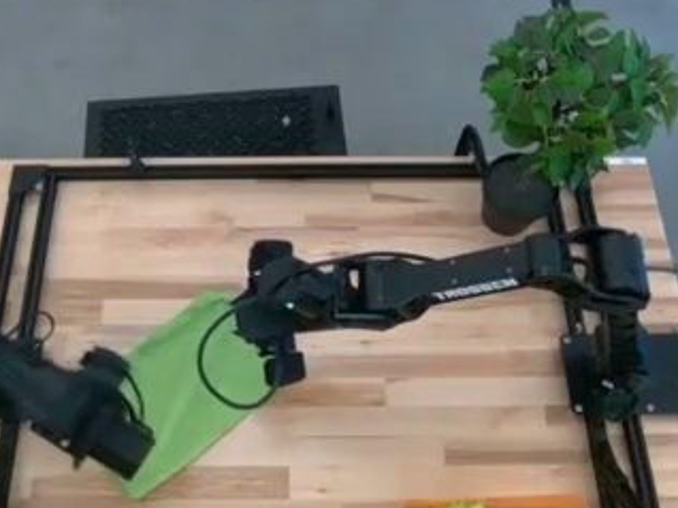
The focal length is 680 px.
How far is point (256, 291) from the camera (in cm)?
90.5
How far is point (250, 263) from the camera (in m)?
0.89
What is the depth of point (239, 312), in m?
0.84
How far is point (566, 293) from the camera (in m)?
0.70
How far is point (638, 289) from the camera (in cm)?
68.5
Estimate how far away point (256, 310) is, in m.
0.83
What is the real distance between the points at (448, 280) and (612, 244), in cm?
17.1
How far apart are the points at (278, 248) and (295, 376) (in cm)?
17.0
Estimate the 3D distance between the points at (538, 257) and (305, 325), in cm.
29.4
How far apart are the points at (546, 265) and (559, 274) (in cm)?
1.5
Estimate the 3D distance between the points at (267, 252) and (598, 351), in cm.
45.9
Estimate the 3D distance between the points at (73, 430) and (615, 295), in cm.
57.2
